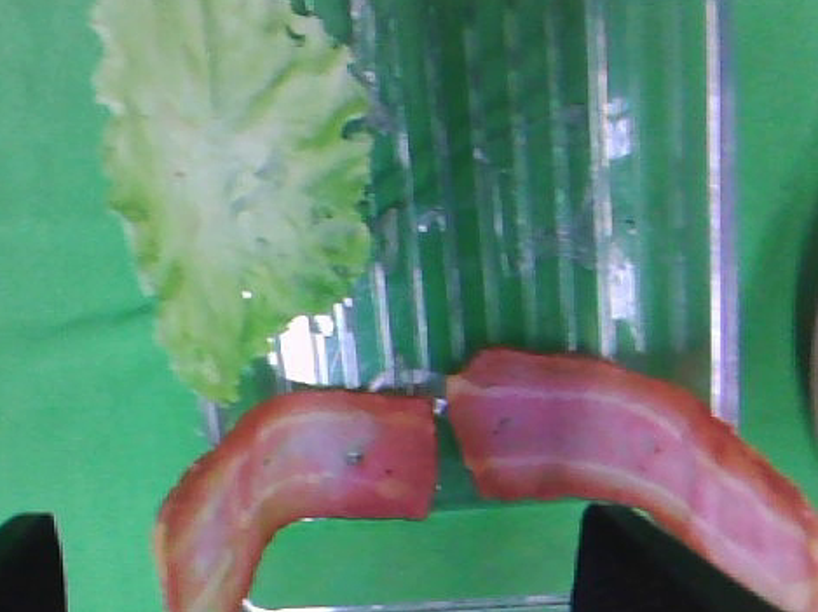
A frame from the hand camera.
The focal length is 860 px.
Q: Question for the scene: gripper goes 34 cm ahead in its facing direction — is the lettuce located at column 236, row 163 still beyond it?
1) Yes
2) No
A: 2
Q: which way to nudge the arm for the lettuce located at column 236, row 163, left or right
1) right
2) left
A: 2
